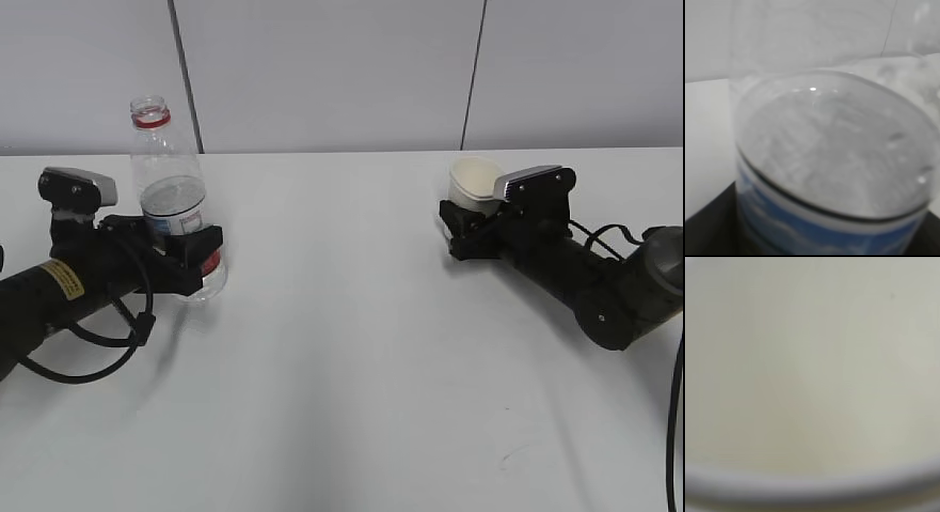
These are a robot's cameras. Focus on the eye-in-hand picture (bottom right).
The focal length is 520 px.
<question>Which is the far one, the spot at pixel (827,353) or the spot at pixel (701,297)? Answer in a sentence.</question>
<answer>Between the spot at pixel (827,353) and the spot at pixel (701,297), the object deeper in the scene is the spot at pixel (827,353).</answer>
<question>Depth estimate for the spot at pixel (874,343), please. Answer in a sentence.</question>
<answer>The spot at pixel (874,343) appears at a camera distance of 114 millimeters.</answer>
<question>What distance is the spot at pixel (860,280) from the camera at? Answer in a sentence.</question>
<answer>The spot at pixel (860,280) sits 106 millimeters from the camera.</answer>
